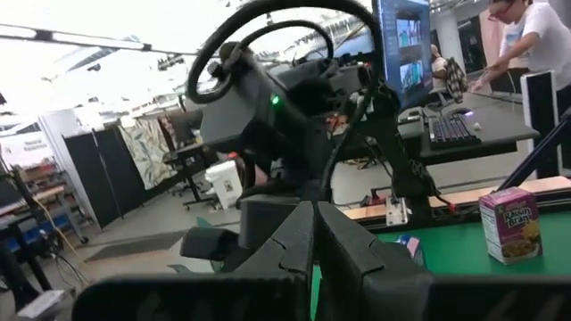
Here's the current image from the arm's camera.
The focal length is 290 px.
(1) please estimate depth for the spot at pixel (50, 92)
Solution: Approximately 4.49 m
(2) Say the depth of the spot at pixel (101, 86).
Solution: Approximately 4.93 m
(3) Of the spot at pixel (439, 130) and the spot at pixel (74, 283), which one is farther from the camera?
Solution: The spot at pixel (74, 283)
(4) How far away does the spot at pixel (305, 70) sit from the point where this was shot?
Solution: Approximately 0.28 m
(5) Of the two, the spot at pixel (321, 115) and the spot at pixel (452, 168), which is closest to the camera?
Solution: The spot at pixel (321, 115)
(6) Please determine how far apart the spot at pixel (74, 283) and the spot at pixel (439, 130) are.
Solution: Approximately 3.61 m
